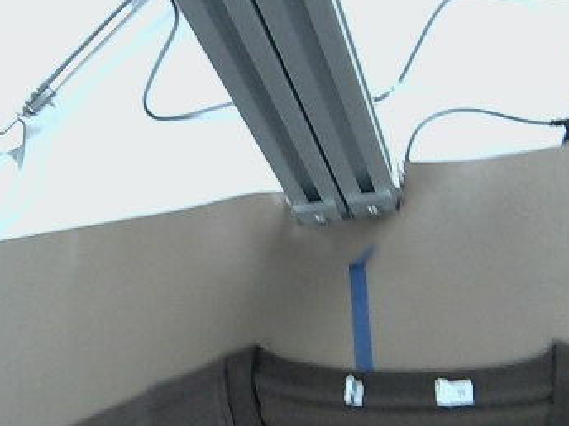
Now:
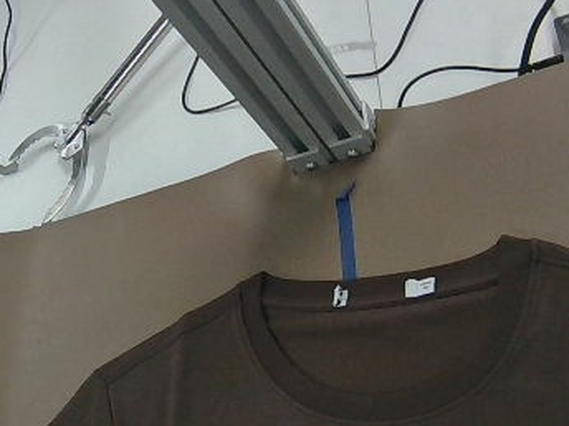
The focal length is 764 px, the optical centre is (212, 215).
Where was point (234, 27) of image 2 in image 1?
[278, 63]
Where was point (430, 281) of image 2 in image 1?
[467, 385]
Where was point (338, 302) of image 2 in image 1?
[350, 398]
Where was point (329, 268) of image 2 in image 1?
[338, 350]
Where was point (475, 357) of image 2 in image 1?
out of view
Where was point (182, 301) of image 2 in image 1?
[150, 368]
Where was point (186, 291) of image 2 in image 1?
[155, 356]
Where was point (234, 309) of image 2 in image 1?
[217, 388]
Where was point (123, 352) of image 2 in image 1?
[71, 424]
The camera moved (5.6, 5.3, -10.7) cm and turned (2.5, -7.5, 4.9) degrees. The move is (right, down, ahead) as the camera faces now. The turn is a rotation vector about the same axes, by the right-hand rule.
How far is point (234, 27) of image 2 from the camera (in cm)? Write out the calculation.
Same point in image 1: (278, 63)
Lens distortion: small
Corrected for the turn = (278, 63) rotated by (-2.5, 7.5, -4.9) degrees = (367, 85)
Disparity in x = 367 − 234 = 133 px
Pixels from centre = 367 − 212 = 155 px
Depth = (focal length × move right − pixels from centre × move ahead) ÷ disparity = (764 × 5.6 − 155 × (-10.7)) ÷ 133 = (4278.4 − (-1658.5)) ÷ 133 = 5936.9 ÷ 133 = 44.6 cm
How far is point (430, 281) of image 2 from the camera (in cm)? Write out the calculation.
Same point in image 1: (467, 385)
Lens distortion: small
Corrected for the turn = (467, 385) rotated by (-2.5, 7.5, -4.9) degrees = (604, 403)
Disparity in x = 604 − 430 = 174 px
Pixels from centre = 604 − 212 = 392 px
Depth = (focal length × move right − pixels from centre × move ahead) ÷ disparity = (764 × 5.6 − 392 × (-10.7)) ÷ 174 = (4278.4 − (-4194.4)) ÷ 174 = 8472.8 ÷ 174 = 48.7 cm
